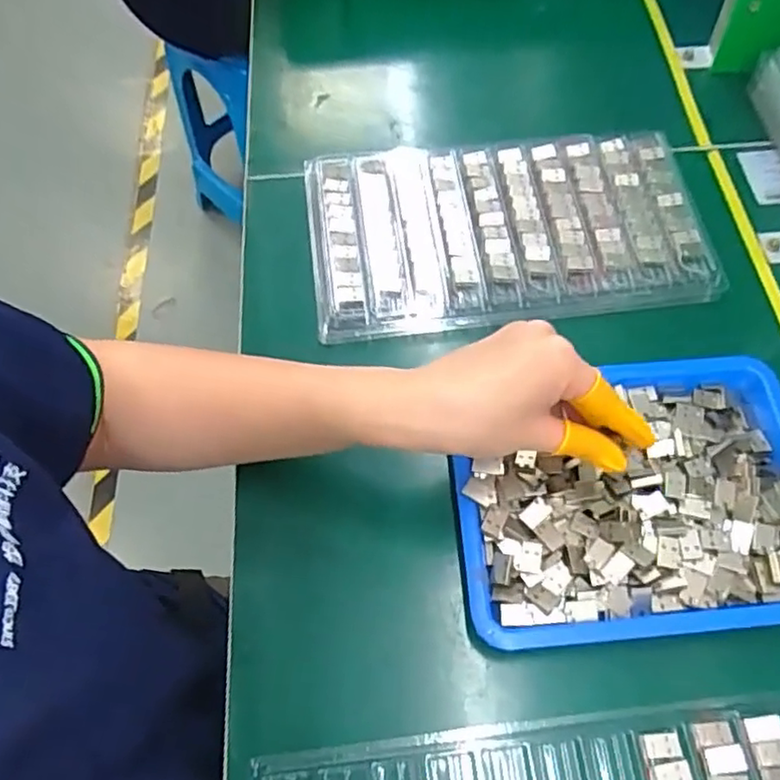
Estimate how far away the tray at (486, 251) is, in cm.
48.7
